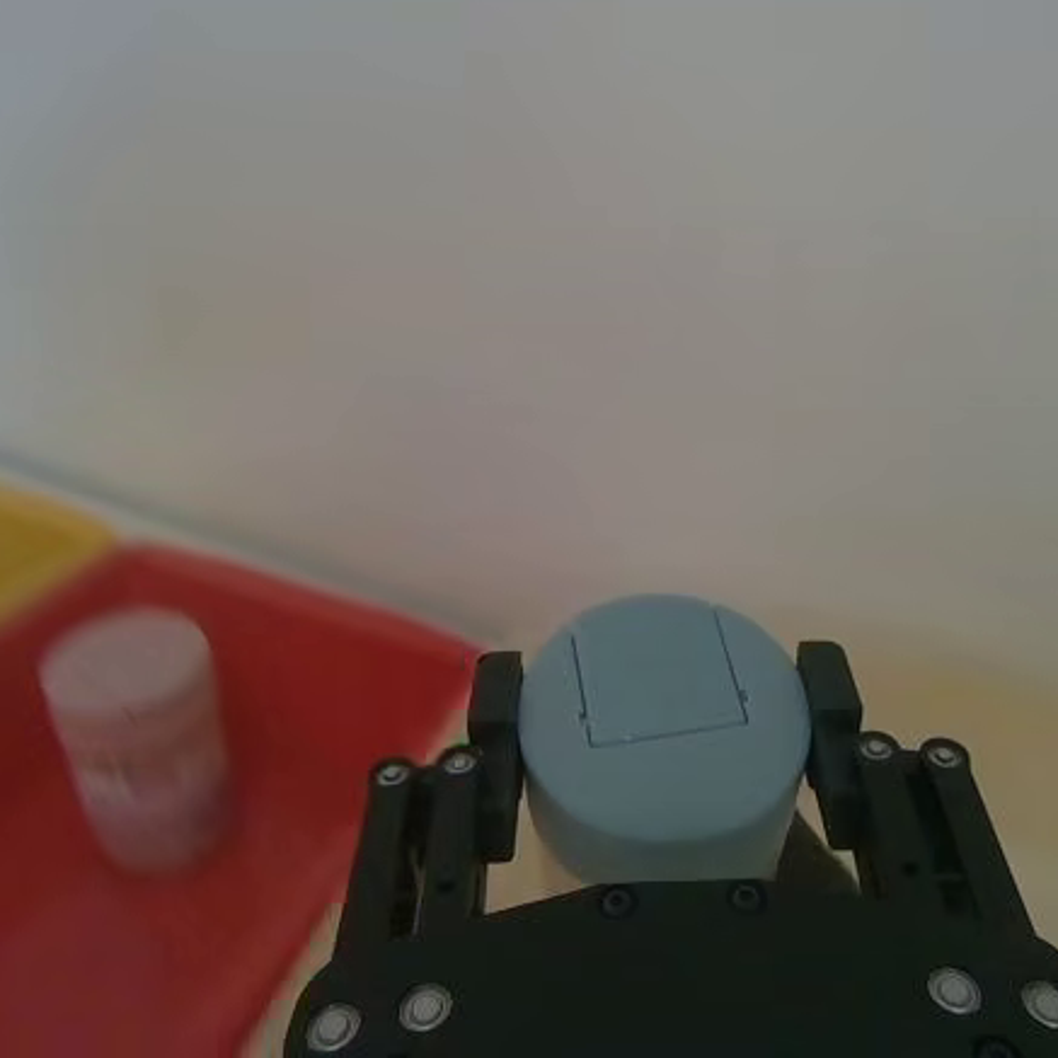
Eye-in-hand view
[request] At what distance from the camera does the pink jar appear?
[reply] 30.1 cm.
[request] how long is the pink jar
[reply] 9.1 cm.
